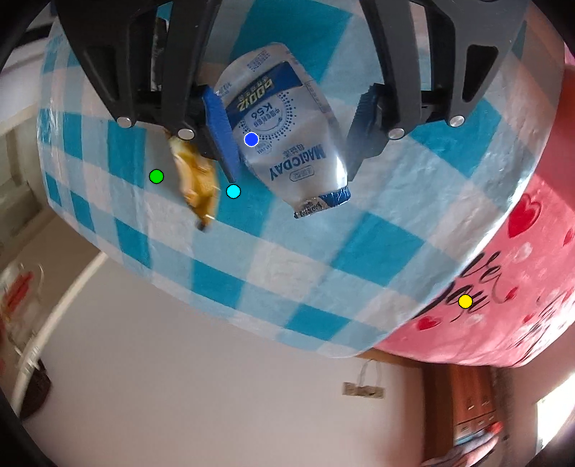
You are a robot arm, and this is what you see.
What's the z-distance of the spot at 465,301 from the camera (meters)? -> 0.308
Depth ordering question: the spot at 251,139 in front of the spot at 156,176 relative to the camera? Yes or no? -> Yes
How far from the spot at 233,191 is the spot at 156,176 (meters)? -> 0.071
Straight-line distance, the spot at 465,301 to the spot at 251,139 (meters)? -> 0.445
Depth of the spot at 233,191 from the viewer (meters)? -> 0.149
